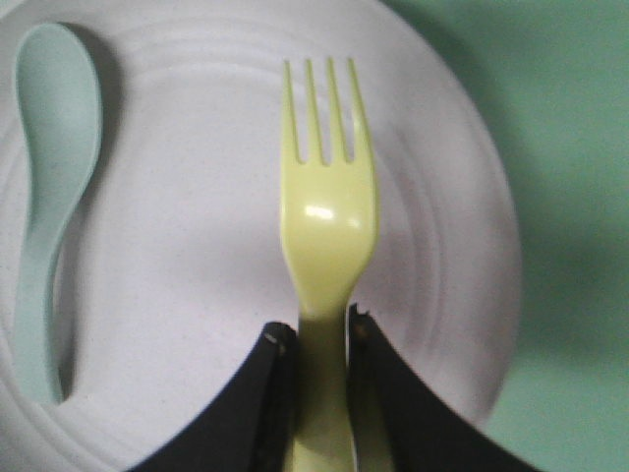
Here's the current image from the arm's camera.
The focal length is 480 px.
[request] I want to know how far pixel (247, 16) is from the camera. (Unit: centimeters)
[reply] That's 17.8 cm.
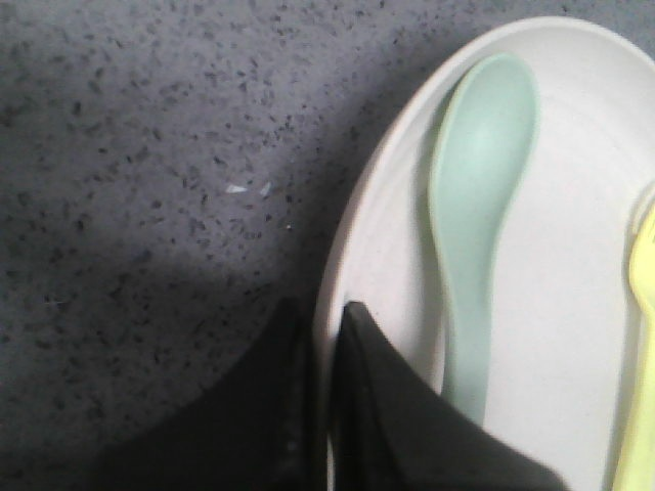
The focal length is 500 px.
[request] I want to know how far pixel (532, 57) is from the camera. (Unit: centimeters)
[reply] That's 17.3 cm.
